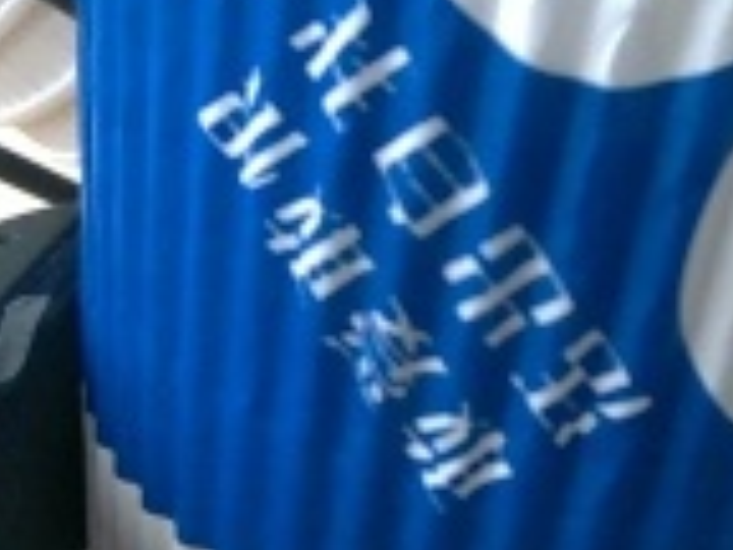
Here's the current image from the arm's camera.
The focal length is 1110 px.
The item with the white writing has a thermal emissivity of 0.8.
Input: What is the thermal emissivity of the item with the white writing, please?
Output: 0.8
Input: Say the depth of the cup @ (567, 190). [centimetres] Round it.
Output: It's 5 cm away.
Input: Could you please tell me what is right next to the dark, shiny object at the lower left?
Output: The blue-and-white ribbed cup.
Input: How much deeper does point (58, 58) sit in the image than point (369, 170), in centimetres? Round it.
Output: Around 12 cm, I think.
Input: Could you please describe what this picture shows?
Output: The picture is a blurry close-up of a blue-and-white ribbed paper cup with slanted white characters on it, with a dark, shiny object and some pale, rounded shapes at the left edge.
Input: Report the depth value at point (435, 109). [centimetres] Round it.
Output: Its depth is about 5 cm.
